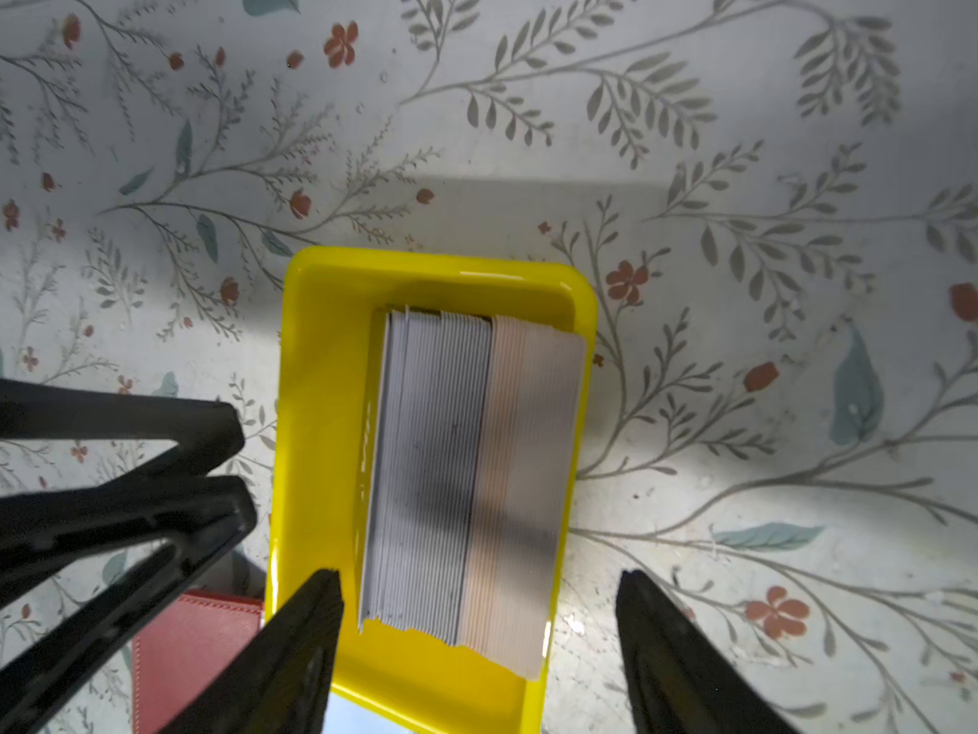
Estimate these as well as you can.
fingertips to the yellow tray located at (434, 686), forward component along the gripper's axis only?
~0.8 centimetres.
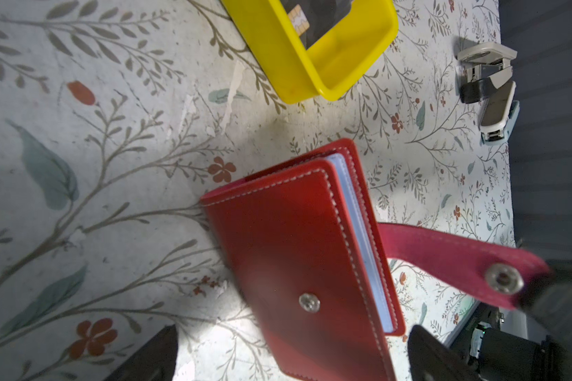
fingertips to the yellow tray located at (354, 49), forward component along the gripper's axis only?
~12.1 centimetres.
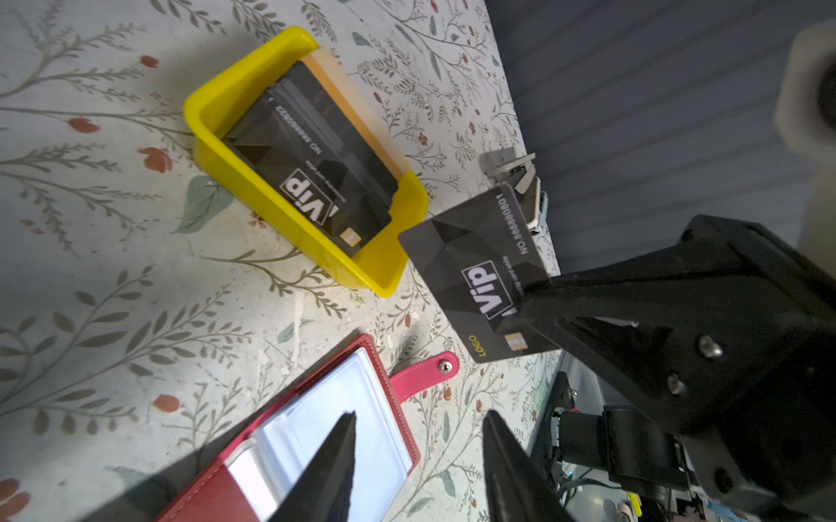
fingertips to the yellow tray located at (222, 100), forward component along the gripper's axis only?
~8.4 centimetres.
